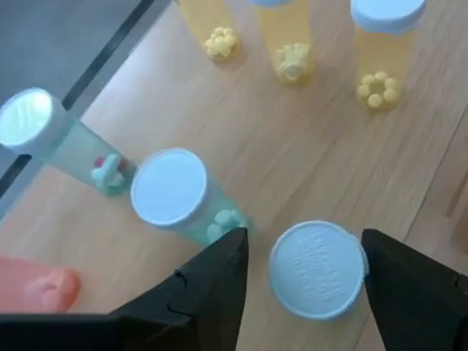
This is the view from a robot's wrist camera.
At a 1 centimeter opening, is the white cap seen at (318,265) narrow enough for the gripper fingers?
no

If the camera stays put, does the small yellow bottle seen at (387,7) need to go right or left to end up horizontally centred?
left

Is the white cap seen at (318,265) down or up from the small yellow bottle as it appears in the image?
down

